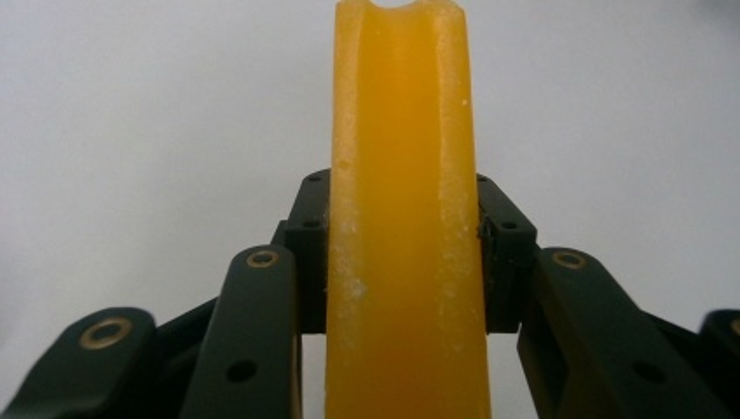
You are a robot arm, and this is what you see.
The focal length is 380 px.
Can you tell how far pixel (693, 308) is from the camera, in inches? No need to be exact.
7 in.

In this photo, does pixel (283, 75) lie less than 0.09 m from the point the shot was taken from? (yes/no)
No.

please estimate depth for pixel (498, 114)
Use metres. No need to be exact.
0.21 m.

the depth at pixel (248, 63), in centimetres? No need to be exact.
21 cm.

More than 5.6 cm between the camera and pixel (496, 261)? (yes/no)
Yes.

